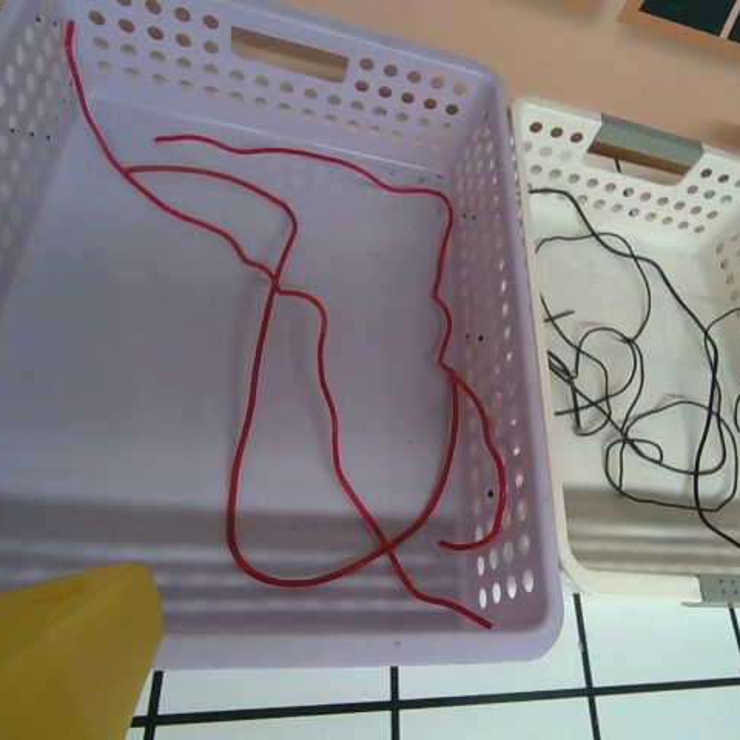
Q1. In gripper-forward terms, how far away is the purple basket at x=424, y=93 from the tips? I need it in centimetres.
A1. 35.3cm

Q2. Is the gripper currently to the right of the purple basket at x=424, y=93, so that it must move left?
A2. yes

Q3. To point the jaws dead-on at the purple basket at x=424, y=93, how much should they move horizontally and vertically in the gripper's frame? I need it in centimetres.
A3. left: 2.0cm, then up: 6.0cm

